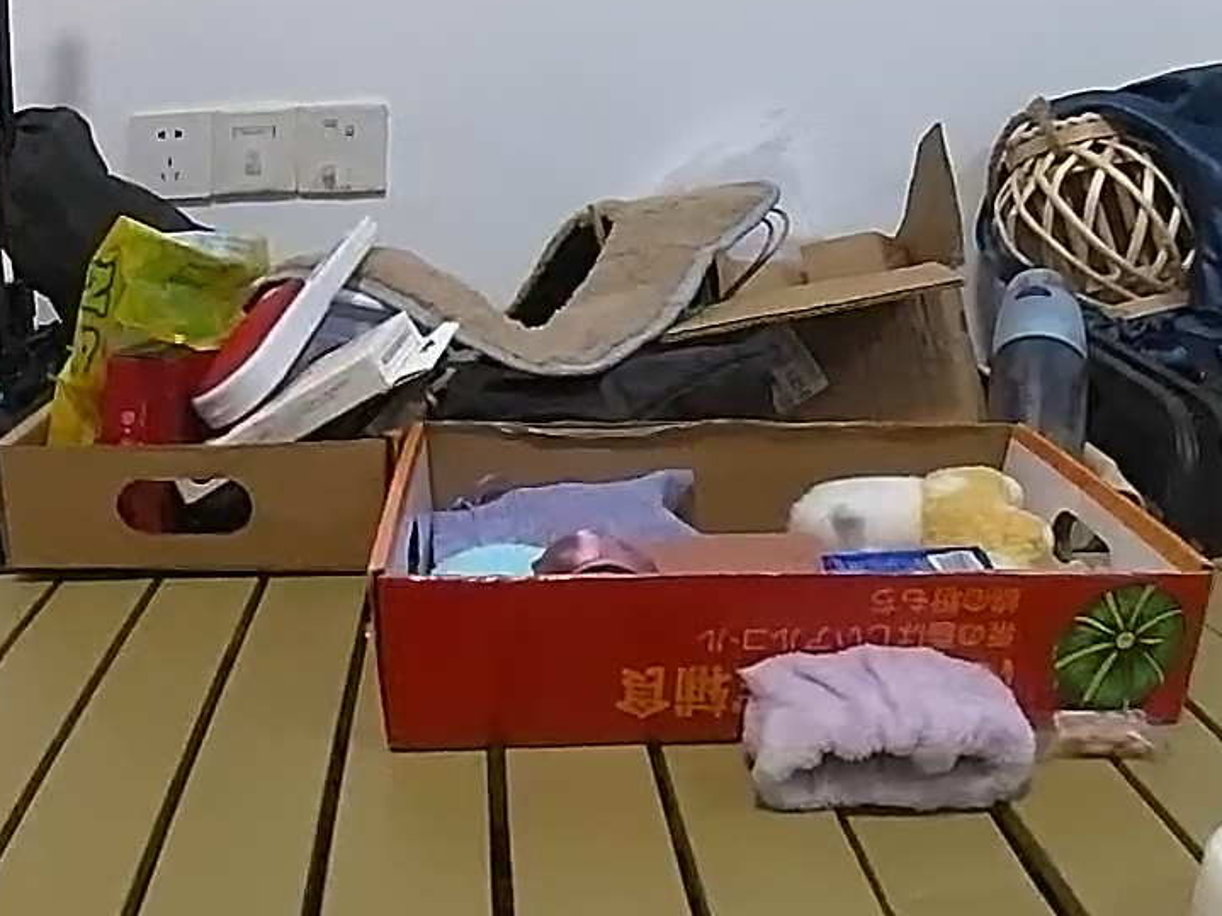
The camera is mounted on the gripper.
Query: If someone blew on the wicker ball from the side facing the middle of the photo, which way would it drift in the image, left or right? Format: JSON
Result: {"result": "right"}
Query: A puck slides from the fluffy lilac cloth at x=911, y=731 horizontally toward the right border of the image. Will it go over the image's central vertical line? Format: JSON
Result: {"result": "no"}
